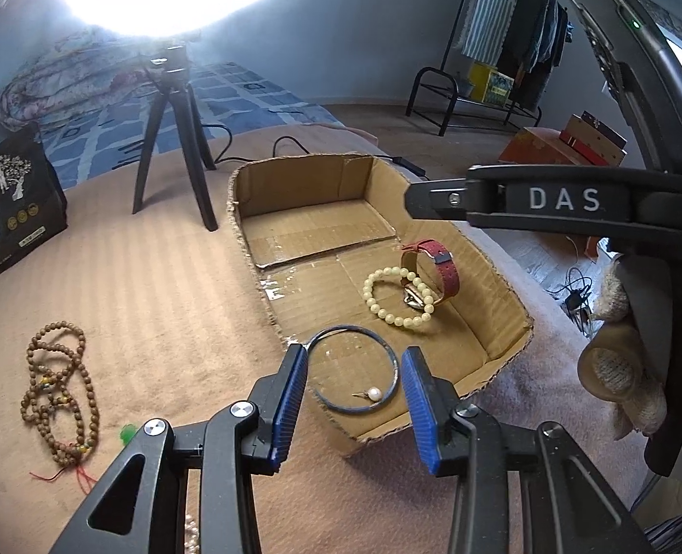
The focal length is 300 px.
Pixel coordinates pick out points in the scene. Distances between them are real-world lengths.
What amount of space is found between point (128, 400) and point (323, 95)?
1.865 metres

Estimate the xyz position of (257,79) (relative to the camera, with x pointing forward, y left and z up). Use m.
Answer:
(0.837, 0.297, 0.687)

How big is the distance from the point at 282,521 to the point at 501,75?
2.361 metres

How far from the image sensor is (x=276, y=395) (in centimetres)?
8.4

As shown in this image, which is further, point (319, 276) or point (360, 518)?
point (319, 276)

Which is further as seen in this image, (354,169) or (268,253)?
(354,169)

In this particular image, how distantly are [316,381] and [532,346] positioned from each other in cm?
22.3

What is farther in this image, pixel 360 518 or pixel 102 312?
pixel 102 312

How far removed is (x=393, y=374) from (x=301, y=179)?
0.718 ft

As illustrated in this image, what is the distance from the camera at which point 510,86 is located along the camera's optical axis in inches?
62.70

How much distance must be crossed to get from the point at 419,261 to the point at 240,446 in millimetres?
261

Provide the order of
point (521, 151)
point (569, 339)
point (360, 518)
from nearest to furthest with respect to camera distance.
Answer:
1. point (360, 518)
2. point (569, 339)
3. point (521, 151)

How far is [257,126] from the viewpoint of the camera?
1.681ft

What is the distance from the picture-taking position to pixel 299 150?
43.6 centimetres

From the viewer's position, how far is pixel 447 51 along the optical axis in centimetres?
126.2

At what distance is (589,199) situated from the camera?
0.181 ft

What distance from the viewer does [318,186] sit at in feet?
1.061

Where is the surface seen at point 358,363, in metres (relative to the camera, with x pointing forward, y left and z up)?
(0.213, -0.013, -0.064)

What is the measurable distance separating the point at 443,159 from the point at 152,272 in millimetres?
1391

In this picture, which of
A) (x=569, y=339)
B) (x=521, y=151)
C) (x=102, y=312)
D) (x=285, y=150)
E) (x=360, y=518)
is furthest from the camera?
(x=521, y=151)

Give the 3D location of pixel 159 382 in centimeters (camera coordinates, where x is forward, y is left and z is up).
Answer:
(18.1, 13.6, -7.8)

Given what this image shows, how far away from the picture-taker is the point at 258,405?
0.080m

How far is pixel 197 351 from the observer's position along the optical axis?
0.673 feet
